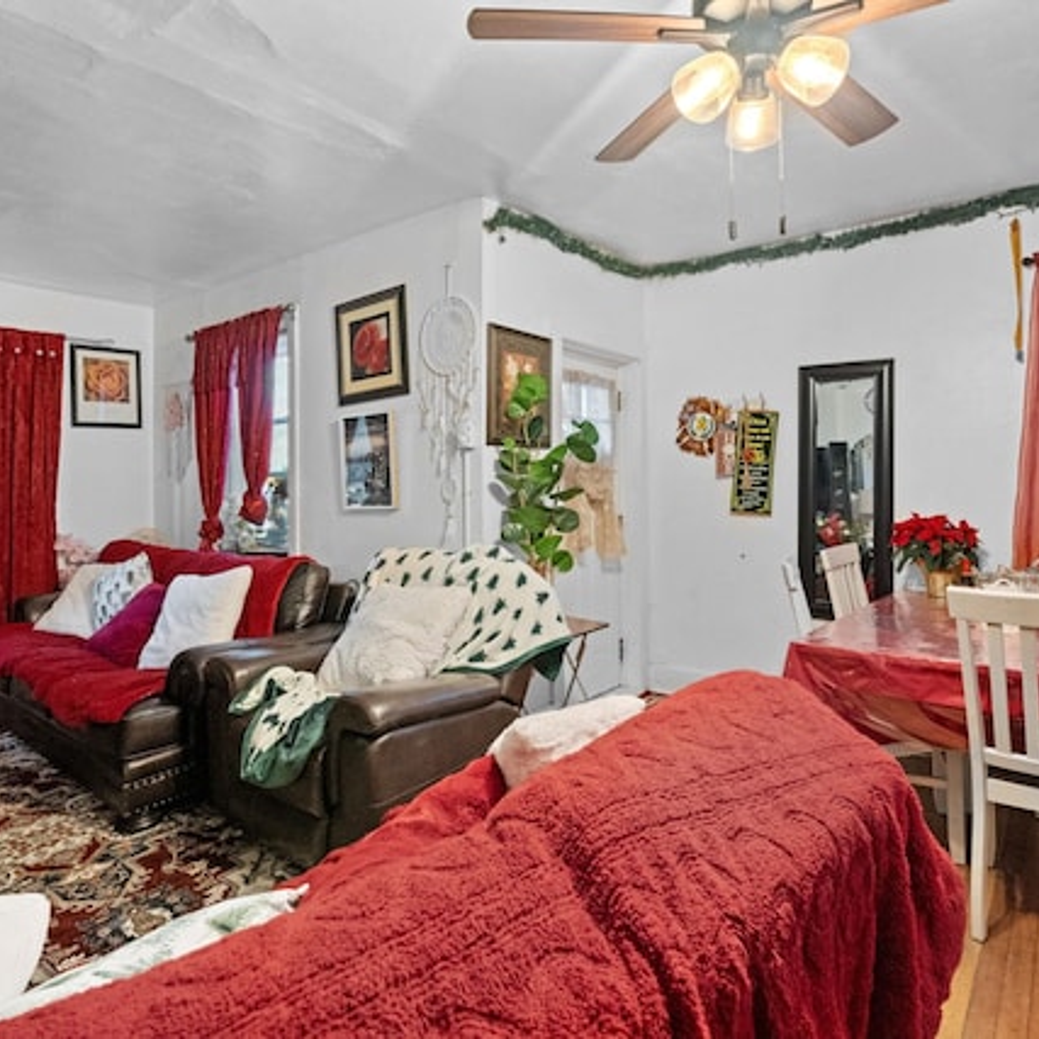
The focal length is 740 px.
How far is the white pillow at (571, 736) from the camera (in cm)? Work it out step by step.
Edge pixels: (502, 778), (643, 698)
Real span ≈ 25.7 cm
Span in the image = sqrt((643 - 502)^2 + (778 - 698)^2) = 162 px
Distance from the camera = focal length * real span / span in the image = 740 * 25.7 / 162 = 117.4 cm
